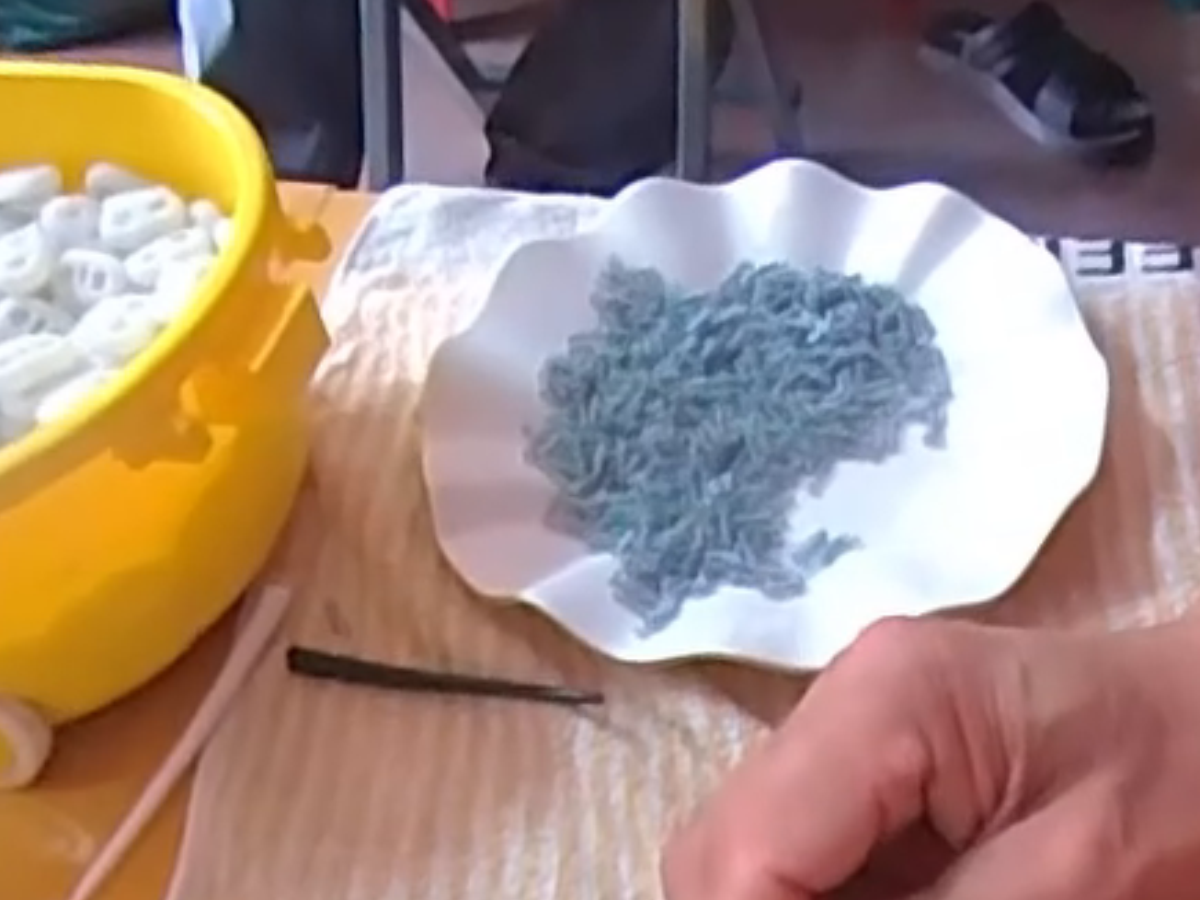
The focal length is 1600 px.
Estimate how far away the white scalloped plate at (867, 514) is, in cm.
45.9
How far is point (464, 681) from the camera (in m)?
0.39
